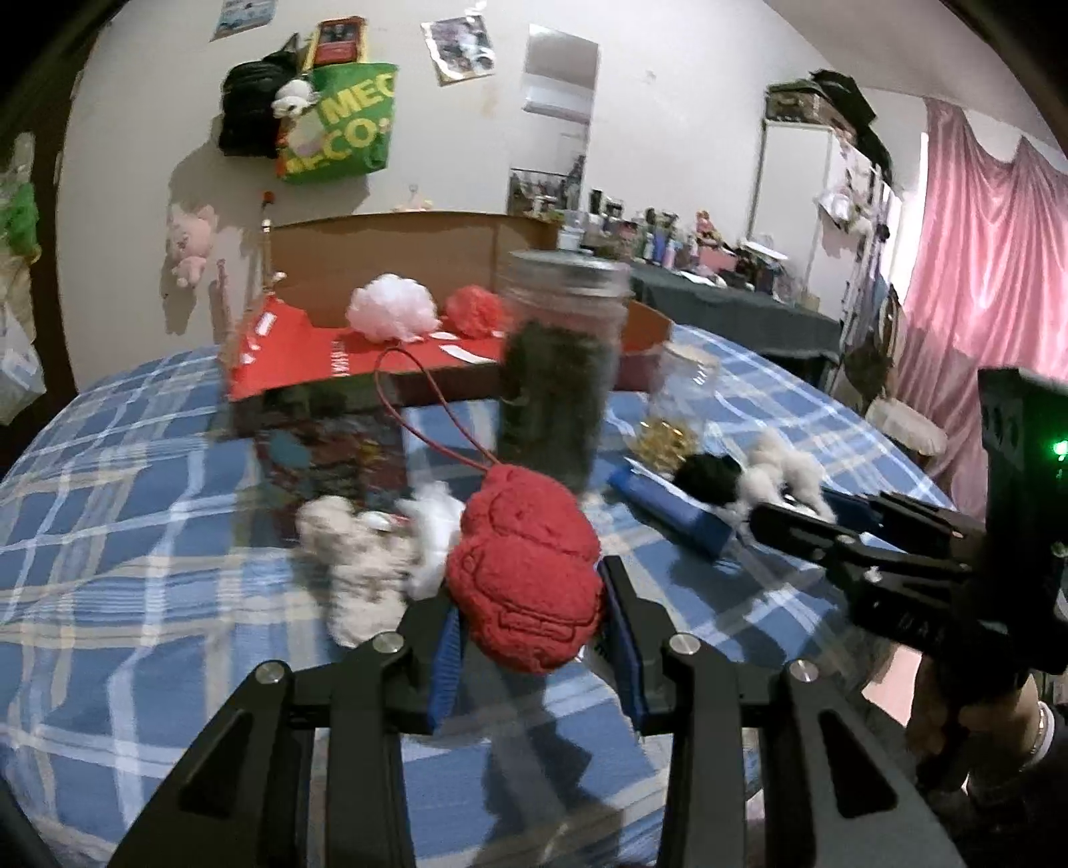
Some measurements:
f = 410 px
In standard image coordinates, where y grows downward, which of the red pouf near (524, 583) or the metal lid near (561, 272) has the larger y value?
The red pouf
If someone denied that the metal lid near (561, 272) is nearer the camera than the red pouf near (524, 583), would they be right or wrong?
Right
